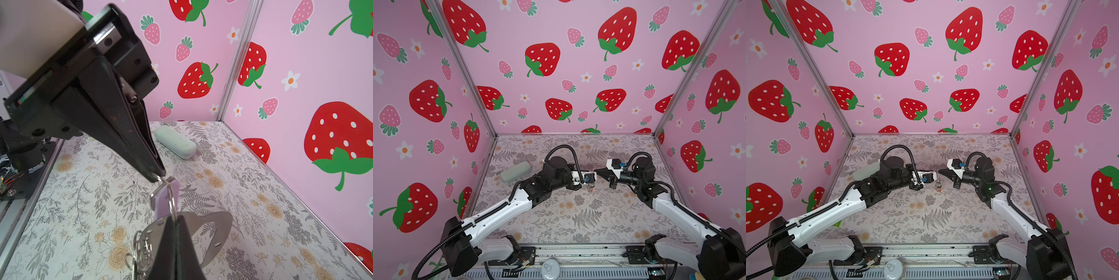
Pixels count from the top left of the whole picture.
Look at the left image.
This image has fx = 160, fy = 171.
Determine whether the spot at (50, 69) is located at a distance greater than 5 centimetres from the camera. Yes.
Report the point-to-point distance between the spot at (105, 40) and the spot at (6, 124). About 37.8 centimetres.
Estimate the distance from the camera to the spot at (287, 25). About 56.7 centimetres.
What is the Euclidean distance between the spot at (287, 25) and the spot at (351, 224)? About 60.2 centimetres.
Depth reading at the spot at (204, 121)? About 84.0 centimetres.
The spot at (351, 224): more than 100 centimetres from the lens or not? No.
